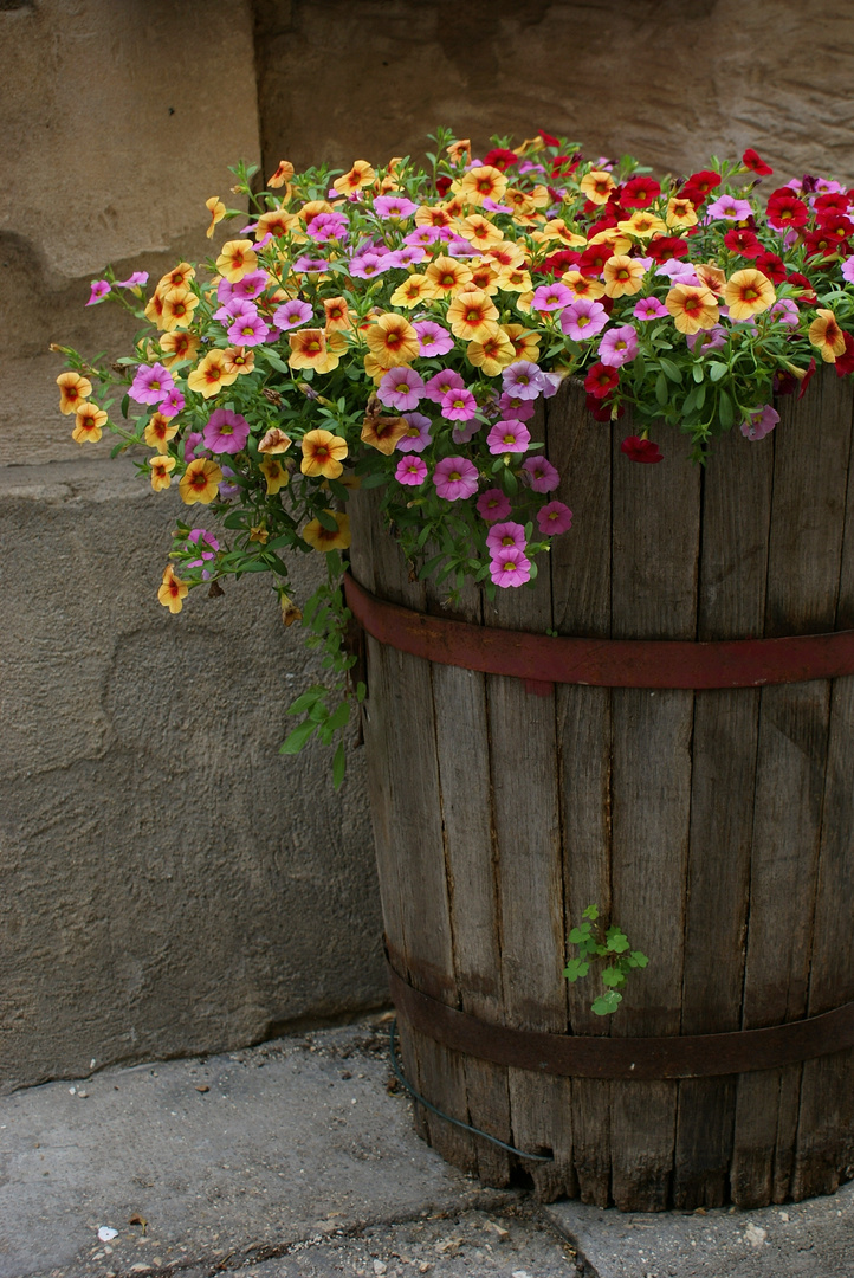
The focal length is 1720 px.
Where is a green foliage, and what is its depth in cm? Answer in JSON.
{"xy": [602, 957], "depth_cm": 106.3}
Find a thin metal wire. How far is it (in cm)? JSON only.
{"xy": [448, 1116], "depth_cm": 117.2}
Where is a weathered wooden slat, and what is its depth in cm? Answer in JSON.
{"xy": [586, 738], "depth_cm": 102.5}
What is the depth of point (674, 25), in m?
1.296
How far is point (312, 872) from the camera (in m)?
1.356
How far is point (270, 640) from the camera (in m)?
1.305
